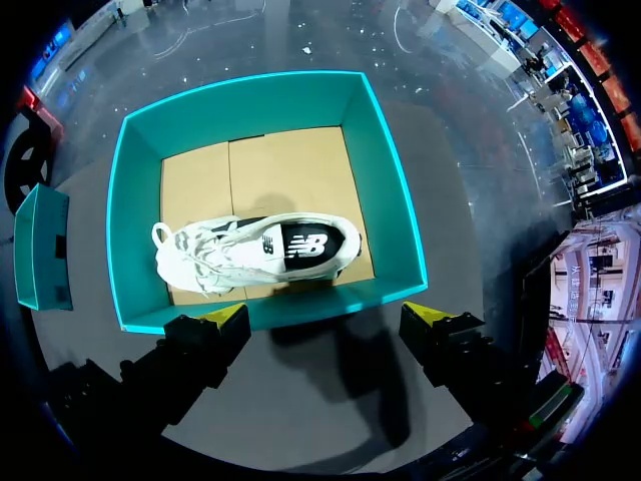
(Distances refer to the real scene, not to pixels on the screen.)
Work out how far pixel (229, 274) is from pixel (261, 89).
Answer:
~24.6 centimetres.
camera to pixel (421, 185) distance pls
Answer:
~39.2 centimetres.
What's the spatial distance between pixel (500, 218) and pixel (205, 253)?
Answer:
~205.7 centimetres.
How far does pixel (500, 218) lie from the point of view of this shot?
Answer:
~140.1 centimetres.
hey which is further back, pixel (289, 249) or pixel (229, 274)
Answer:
Pixel (289, 249).
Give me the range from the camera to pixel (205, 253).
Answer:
~22.9 centimetres.
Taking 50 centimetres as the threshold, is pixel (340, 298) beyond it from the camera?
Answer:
No.
